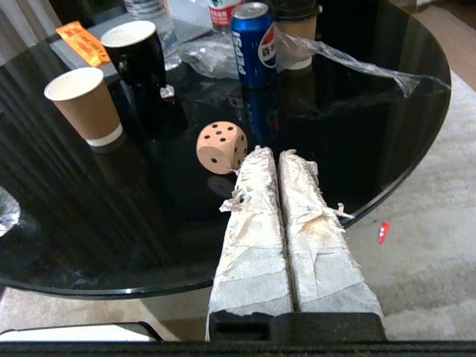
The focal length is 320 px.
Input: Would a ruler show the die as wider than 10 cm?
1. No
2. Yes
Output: 1
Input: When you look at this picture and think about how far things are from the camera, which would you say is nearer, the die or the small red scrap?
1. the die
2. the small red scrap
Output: 1
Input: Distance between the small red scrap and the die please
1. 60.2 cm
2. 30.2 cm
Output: 1
